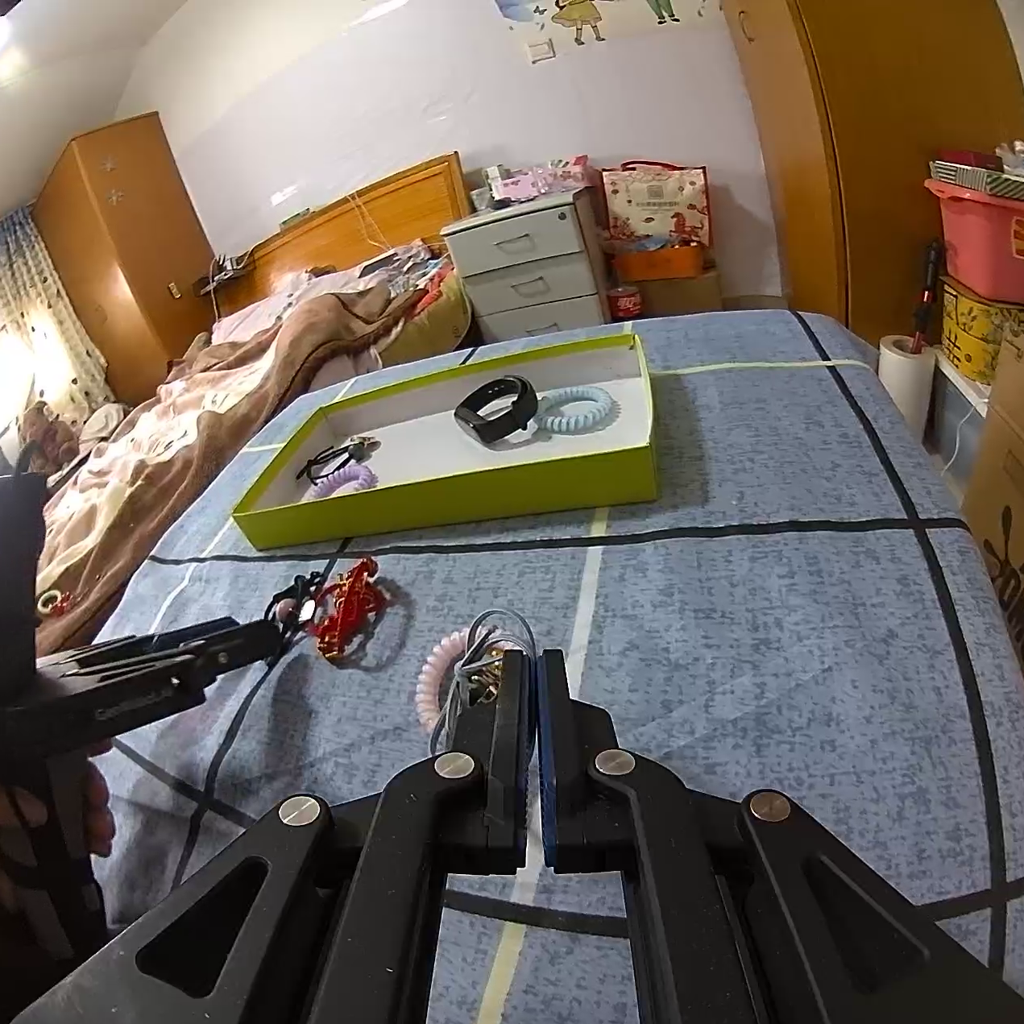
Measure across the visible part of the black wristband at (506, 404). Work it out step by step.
True span ≈ 5.2 cm
Edge pixels: (462, 425), (535, 392)
Apparent span = √((535 - 462)² + (425 - 392)²) = 80 px
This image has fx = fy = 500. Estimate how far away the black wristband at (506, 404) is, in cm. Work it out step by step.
Distance = focal length × true span / apparent span = 500 × 5.2 / 80 = 32.5 cm
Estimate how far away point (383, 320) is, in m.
1.175
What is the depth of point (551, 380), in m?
0.358
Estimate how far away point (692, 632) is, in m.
0.180
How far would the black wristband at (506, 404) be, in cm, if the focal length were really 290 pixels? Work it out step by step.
Distance = focal length × true span / apparent span = 290 × 5.2 / 80 = 18.9 cm
